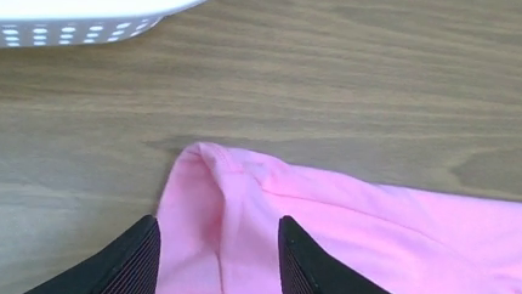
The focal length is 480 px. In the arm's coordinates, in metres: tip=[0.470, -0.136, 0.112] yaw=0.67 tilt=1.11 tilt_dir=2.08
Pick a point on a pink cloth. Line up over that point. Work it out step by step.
Pink cloth: pixel (449, 253)
Going straight down, the gripper lands at: (170, 235)
Error right in the picture ≈ 0.165 m
Error up in the picture ≈ -0.009 m
Picture right, in the arm's axes = (cos(yaw), sin(yaw)) = (cos(0.67), sin(0.67)) = (0.784, 0.621)
Picture up, in the arm's axes = (-sin(yaw), cos(yaw)) = (-0.621, 0.784)
Move = error right · picture right + error up · picture up = 0.165 · (0.784, 0.621) + (-0.009) · (-0.621, 0.784) = (0.135, 0.095) m
Target = tip + move = (0.470, -0.136) + (0.135, 0.095) = (0.605, -0.041) m
Length of the move = √(0.135² + 0.095²) = 0.165 m
Lined up before moving (within 0.02 m)? 0.165 ≥ 0.02, so no
